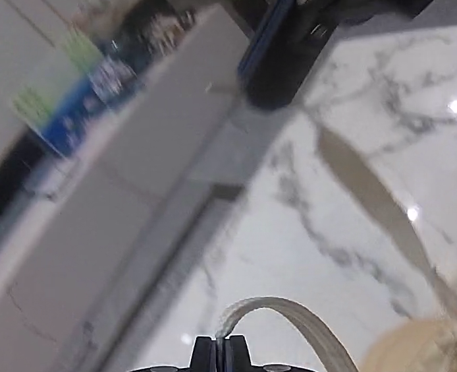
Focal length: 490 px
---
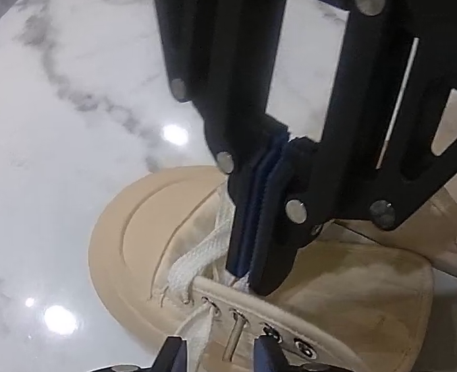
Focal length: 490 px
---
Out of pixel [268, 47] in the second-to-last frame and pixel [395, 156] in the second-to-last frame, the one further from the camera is pixel [395, 156] in the second-to-last frame.
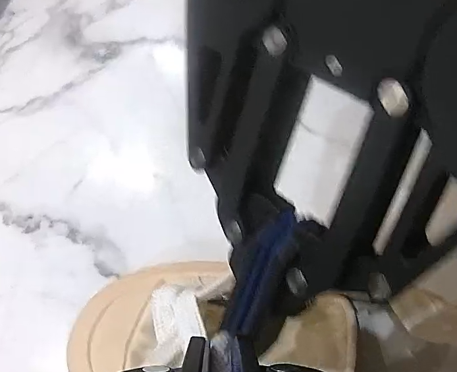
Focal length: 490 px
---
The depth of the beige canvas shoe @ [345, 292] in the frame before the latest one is 194 mm.
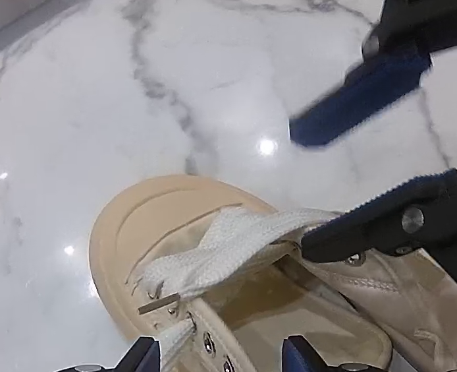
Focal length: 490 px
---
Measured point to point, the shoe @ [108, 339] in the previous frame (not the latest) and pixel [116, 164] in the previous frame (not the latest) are 175 mm apart.
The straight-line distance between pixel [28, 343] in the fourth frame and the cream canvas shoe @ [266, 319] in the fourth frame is 156 mm.
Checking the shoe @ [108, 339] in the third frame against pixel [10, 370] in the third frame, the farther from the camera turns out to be pixel [10, 370] in the third frame.
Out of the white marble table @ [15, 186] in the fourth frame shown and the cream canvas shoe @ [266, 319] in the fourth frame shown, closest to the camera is the cream canvas shoe.
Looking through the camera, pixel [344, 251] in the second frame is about 209 mm away.
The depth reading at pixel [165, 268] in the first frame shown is 1440 mm.
